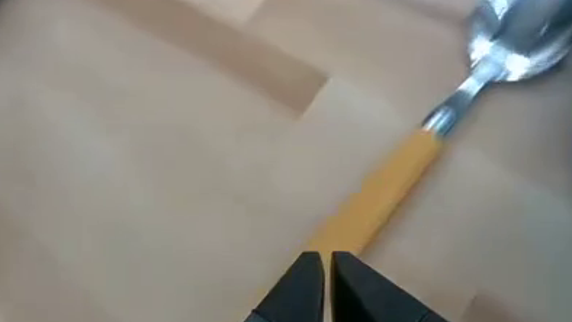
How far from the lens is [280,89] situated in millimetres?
212

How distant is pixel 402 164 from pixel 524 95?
0.055 m

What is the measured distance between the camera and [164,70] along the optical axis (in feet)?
0.763

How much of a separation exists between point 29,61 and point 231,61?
0.118 meters

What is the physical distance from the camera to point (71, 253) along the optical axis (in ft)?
0.686

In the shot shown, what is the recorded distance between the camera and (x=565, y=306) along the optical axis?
154 millimetres

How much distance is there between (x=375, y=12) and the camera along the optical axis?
21.4cm

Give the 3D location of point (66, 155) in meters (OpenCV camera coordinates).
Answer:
(-0.107, -0.002, 0.229)

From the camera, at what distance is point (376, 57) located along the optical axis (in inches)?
8.09

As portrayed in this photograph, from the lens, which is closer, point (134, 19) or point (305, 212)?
point (305, 212)

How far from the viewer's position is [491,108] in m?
0.185

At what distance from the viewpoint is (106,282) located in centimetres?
20.0

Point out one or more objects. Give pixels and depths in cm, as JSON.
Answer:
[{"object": "loose orange-handled spoon", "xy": [391, 180], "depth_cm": 18.1}]

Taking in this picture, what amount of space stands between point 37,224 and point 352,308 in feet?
0.609

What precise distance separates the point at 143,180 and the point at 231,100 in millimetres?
54

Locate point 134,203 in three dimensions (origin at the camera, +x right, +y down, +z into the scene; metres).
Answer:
(-0.068, 0.019, 0.210)

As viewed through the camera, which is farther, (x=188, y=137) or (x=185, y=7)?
(x=185, y=7)

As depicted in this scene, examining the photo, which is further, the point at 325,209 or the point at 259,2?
the point at 259,2
